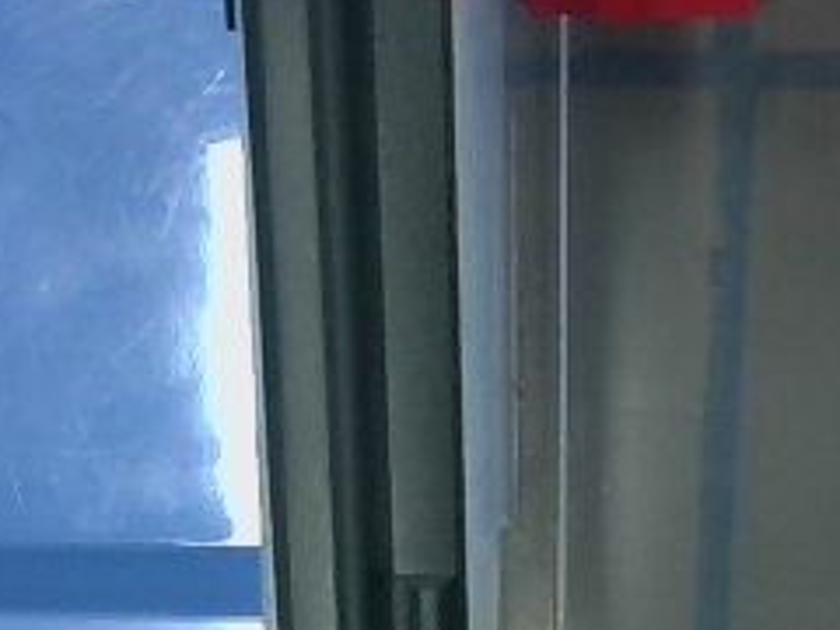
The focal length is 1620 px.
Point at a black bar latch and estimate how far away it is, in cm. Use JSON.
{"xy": [348, 208], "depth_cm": 25.8}
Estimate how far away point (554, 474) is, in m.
0.446
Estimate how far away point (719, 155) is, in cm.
42.2
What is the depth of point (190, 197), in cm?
43.1
